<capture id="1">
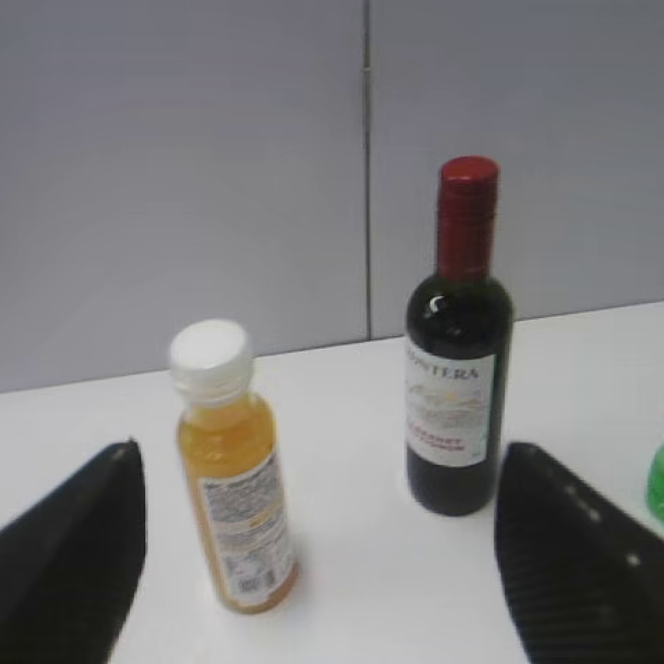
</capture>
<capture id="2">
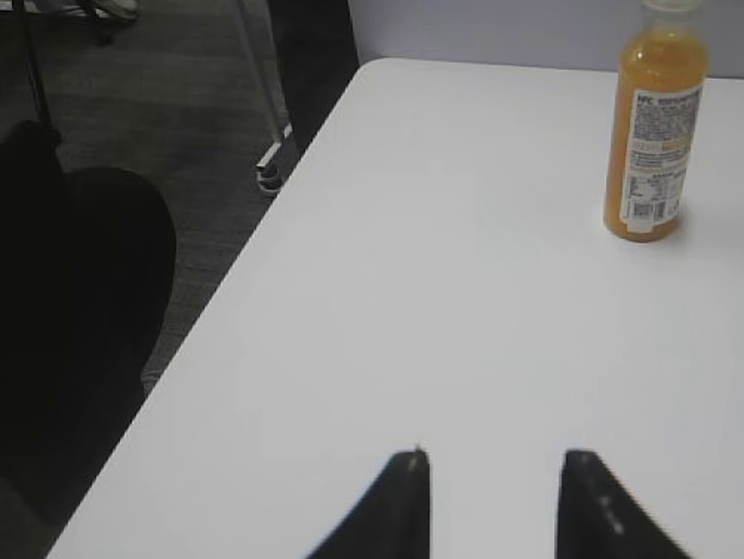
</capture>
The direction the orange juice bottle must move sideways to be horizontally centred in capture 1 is right.
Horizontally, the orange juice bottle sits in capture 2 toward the right.
